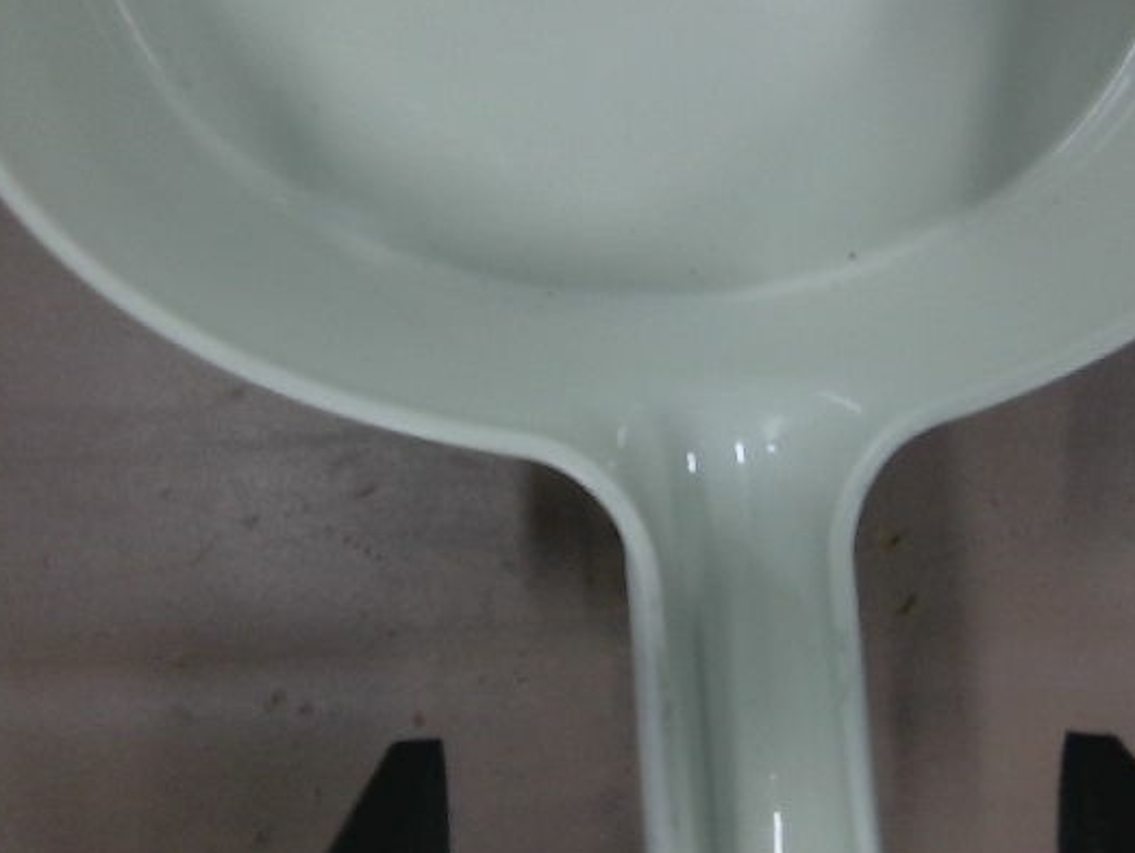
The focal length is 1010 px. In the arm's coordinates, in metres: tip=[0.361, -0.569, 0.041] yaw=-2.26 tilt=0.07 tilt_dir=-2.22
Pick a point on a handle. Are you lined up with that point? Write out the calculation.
Handle: pixel (744, 608)
Spot straight below the gripper: (748, 760)
Gap right in the image ~ -0.003 m
Gap up in the image ~ 0.032 m
Image right, in the arm's axes = (cos(yaw), sin(yaw)) = (cos(-2.26), sin(-2.26)) = (-0.636, -0.772)
Image up, in the arm's axes = (-sin(yaw), cos(yaw)) = (0.772, -0.636)
Move = gap right * image right + gap up * image up = -0.003 * (-0.636, -0.772) + 0.032 * (0.772, -0.636) = (0.027, -0.018) m
New position = tip + move = (0.361, -0.569) + (0.027, -0.018) = (0.388, -0.587) m
Distance to move = sqrt(0.027**2 + (-0.018)**2) = 0.032 m
Lined up (within 0.02 m)? 0.032 >= 0.02, so no
